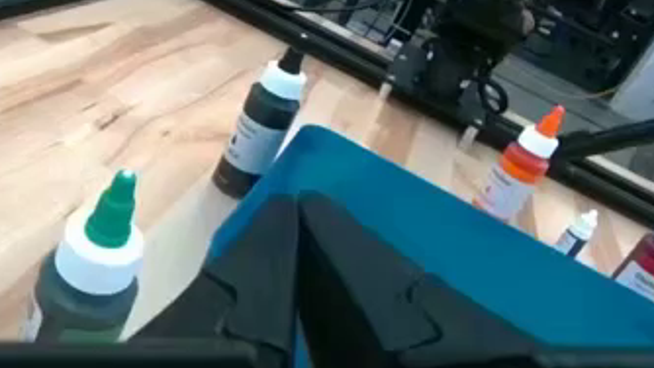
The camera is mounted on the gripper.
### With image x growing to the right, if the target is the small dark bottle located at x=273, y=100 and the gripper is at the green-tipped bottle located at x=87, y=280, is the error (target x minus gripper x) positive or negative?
positive

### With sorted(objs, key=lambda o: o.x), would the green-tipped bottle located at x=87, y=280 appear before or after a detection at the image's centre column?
before

